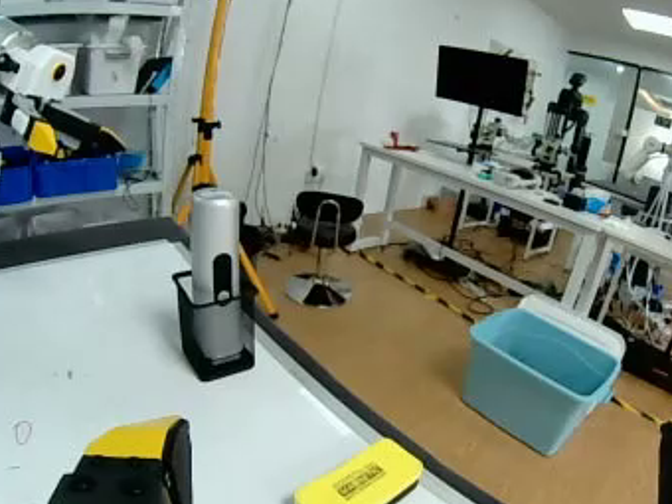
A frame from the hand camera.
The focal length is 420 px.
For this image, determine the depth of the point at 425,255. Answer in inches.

~115.3 in

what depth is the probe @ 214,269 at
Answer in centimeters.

~39.1 cm

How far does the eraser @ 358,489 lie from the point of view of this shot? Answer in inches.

~11.4 in

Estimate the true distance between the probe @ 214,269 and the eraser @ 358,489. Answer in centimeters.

~23.4 cm

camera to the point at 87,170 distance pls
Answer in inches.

~63.9 in

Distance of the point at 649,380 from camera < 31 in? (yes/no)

no

